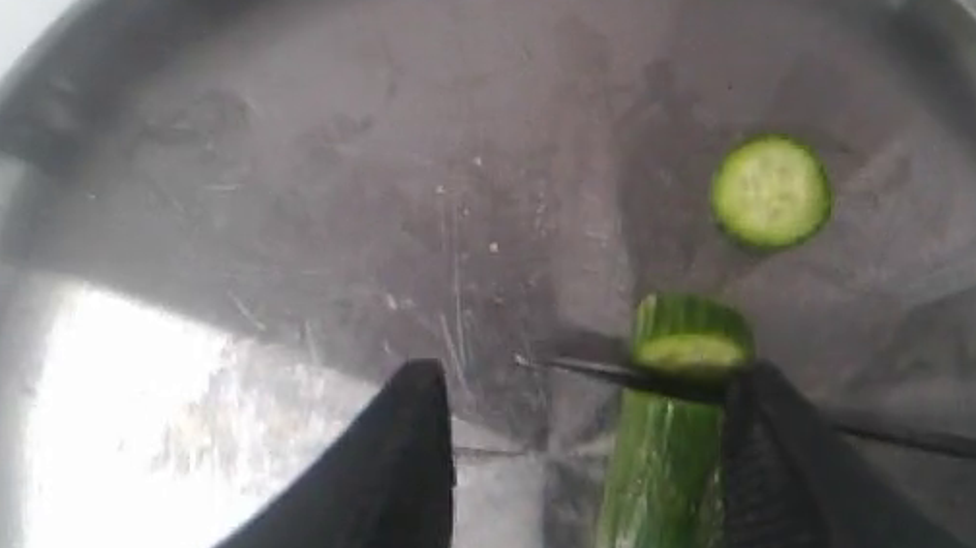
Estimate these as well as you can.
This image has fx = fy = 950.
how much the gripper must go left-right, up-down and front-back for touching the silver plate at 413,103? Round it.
left: 4 cm / up: 1 cm / forward: 10 cm
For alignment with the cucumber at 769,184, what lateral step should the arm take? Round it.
right: 4 cm
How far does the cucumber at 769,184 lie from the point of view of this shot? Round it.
20 cm
